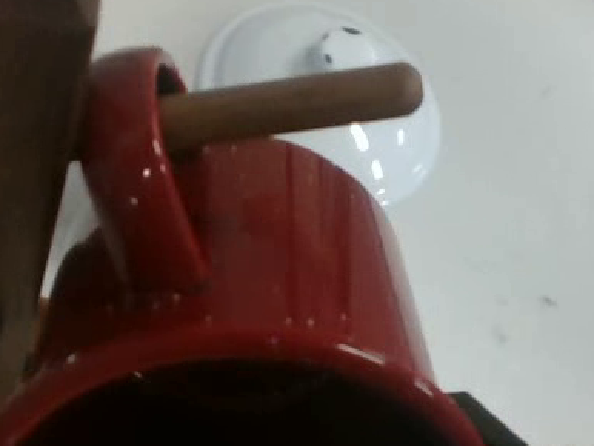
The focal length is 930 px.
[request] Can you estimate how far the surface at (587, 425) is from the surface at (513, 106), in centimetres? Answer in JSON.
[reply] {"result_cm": 21.1}
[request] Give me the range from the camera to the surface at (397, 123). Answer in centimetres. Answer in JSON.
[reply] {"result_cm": 40.5}
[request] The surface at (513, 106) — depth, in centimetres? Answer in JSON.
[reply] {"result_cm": 60.6}
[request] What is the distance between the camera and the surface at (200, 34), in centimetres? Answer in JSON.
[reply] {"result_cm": 55.1}
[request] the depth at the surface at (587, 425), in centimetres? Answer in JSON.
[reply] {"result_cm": 50.8}
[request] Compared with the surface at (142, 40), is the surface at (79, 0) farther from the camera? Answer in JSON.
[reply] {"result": false}
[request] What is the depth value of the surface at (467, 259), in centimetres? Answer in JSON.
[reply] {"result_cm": 53.6}
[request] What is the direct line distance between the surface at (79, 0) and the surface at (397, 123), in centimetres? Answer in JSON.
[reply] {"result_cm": 29.0}
